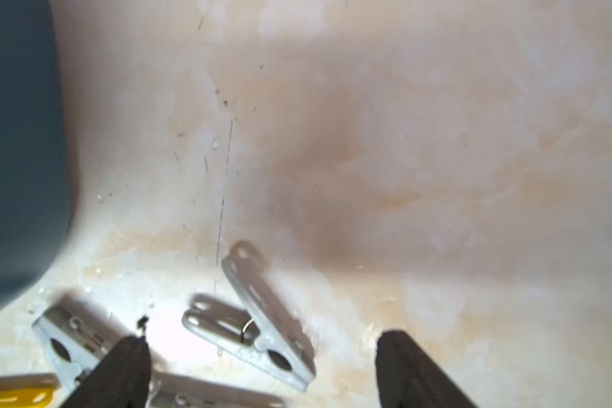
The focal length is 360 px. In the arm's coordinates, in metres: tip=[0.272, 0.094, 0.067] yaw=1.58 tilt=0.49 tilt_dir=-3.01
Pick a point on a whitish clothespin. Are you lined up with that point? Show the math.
Whitish clothespin: pixel (250, 335)
Spot straight below the gripper: (266, 292)
Gap right in the image ≈ -0.006 m
Gap up in the image ≈ -0.018 m
Image right, in the arm's axes = (cos(yaw), sin(yaw)) = (cos(1.58), sin(1.58)) = (-0.009, 1.000)
Image up, in the arm's axes = (-sin(yaw), cos(yaw)) = (-1.000, -0.009)
Move = gap right * image right + gap up * image up = -0.006 * (-0.009, 1.000) + (-0.018) * (-1.000, -0.009) = (0.018, -0.006) m
New position = tip + move = (0.272, 0.094) + (0.018, -0.006) = (0.290, 0.088) m
Length of the move = sqrt(0.018^2 + (-0.006)^2) = 0.019 m
Lined up (within 0.02 m)? 0.019 < 0.02, so yes
